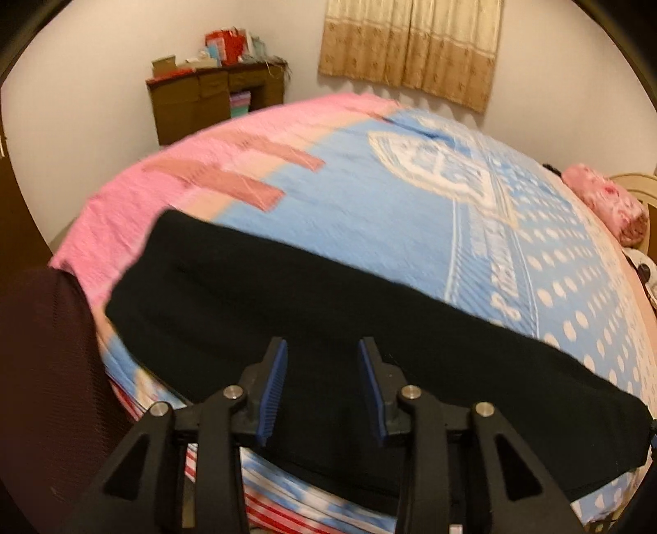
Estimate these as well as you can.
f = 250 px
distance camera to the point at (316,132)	426 millimeters
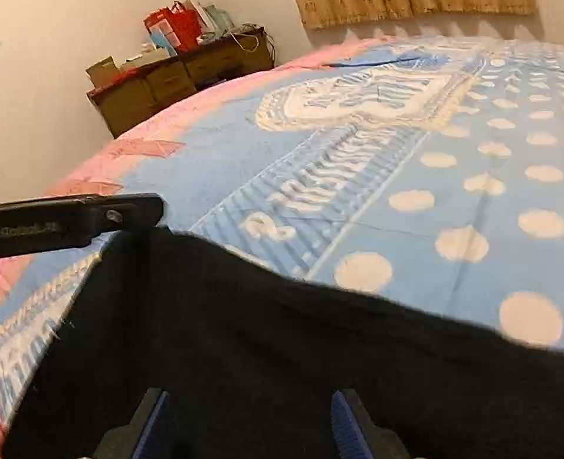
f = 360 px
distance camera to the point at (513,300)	138 millimeters
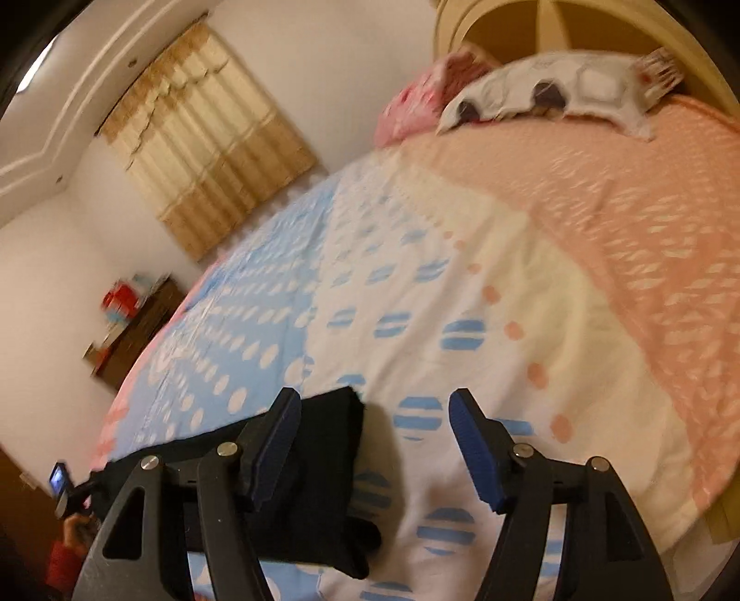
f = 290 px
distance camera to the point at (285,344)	281 millimeters
